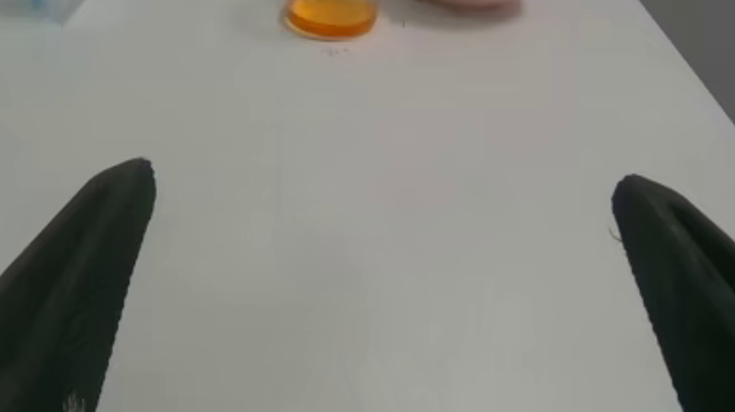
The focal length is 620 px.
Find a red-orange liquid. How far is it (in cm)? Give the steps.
Position in the image: (329, 14)
Edge pixels: (285, 13), (375, 13)
Apparent size = 375 − 285 = 90 px
Actual size ≈ 7.0 cm
Distance = focal length × actual size / apparent size = 620 × 7.0 / 90 = 48.2 cm
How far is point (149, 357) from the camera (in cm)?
25.2
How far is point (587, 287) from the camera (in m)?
0.300
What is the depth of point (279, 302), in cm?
27.8
